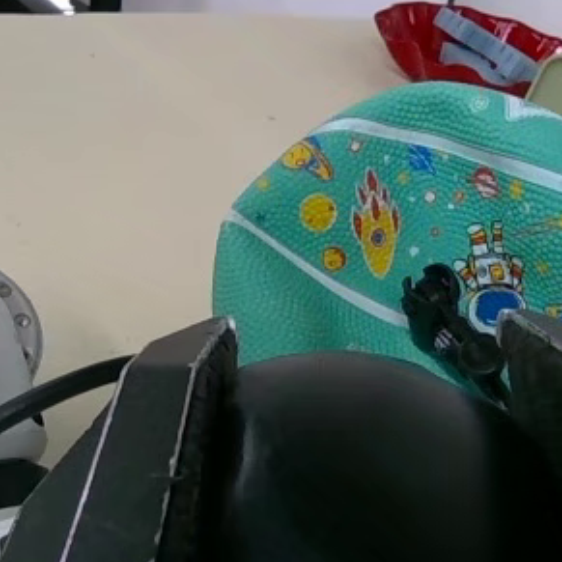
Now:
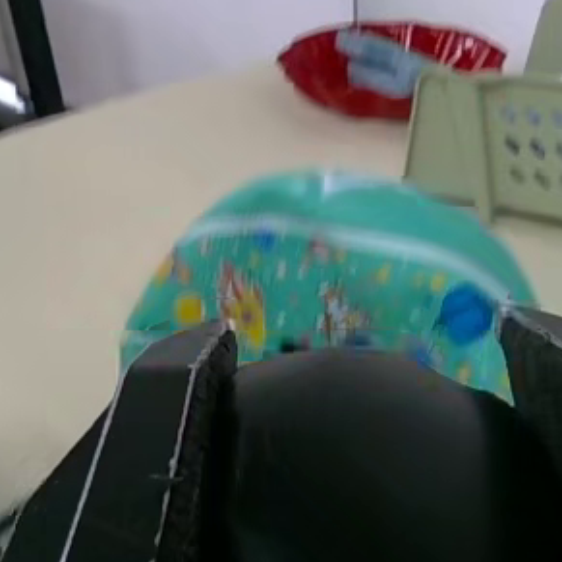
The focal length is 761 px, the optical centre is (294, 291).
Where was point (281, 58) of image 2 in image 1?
[378, 16]
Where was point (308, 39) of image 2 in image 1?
[408, 6]
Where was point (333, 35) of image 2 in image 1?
[435, 9]
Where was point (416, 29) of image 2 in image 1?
[517, 29]
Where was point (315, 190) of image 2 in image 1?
[499, 110]
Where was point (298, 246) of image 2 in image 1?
[460, 171]
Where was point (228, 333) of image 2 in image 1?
on the gripper
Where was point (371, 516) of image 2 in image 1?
on the gripper
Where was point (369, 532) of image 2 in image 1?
on the gripper
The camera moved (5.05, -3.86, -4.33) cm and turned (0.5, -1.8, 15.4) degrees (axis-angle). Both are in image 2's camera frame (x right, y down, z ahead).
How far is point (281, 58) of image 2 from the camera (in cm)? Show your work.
Same point in image 1: (378, 16)
Lens distortion: small
Without the rotation = (378, 16) rotated by (-0.5, 1.8, -15.4) degrees = (326, 7)
Shift in y = 7 − 58 = -51 px
Pixels from centre = 7 − 291 = -284 px
Depth = (focal length × move down − pixels from centre × move ahead) / shift = (761 × (-3.86) − (-284) × (-4.33)) / (-51) = (-2937.46 − 1229.72) / (-51) = -4167.18 / (-51) = 81.7 cm
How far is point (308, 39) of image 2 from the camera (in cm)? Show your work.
Same point in image 1: (408, 6)
Lens distortion: small
Without the rotation = (408, 6) rotated by (-0.5, 1.8, -15.4) degrees = (353, -11)
Shift in y = -11 − 39 = -50 px
Pixels from centre = -11 − 291 = -302 px
Depth = (focal length × move down − pixels from centre × move ahead) / shift = (761 × (-3.86) − (-302) × (-4.33)) / (-50) = (-2937.46 − 1307.66) / (-50) = -4245.12 / (-50) = 84.9 cm
